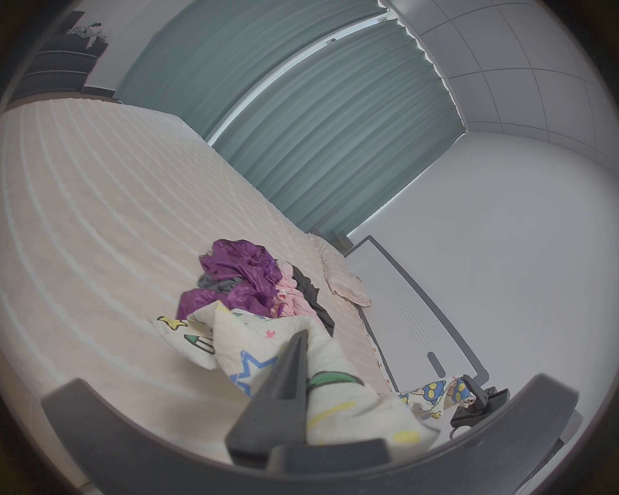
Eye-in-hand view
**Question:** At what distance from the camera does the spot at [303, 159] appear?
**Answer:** It's roughly 1510mm from the lens.

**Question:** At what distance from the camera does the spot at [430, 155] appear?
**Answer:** It's roughly 1554mm from the lens.

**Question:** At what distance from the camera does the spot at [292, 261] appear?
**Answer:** It's roughly 843mm from the lens.

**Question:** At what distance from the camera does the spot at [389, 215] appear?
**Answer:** It's roughly 1647mm from the lens.

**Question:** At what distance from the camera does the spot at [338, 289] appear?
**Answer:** It's roughly 1011mm from the lens.

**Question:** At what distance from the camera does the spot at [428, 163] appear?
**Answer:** It's roughly 1599mm from the lens.

